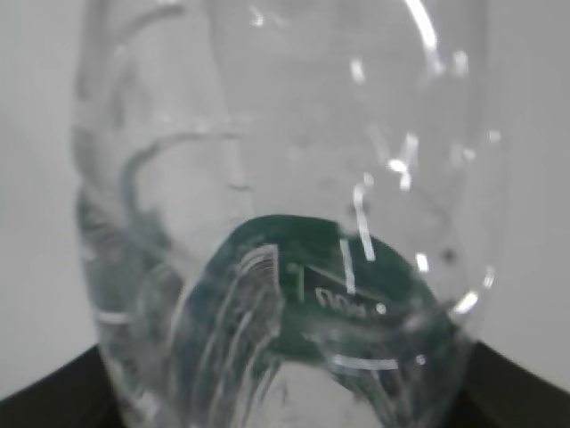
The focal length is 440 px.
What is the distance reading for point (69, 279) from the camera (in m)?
0.308

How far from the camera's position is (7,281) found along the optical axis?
0.297m

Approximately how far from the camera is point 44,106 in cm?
31.2

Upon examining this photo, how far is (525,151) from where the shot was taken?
278 millimetres

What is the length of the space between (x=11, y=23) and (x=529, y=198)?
370 mm

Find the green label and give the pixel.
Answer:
(339,293)

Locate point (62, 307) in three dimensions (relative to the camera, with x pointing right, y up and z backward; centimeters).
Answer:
(-15.6, -7.5, -30.6)

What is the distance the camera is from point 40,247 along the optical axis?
0.305m

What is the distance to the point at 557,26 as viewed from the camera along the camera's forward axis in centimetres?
26.6

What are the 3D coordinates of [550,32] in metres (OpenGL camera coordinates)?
(0.161, 0.101, -0.268)

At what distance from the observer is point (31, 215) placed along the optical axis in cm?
30.5

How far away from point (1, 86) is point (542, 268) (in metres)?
0.376

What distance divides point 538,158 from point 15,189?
1.126ft

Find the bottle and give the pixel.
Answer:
(285,204)

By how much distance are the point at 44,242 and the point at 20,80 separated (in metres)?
0.114

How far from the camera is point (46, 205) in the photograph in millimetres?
307
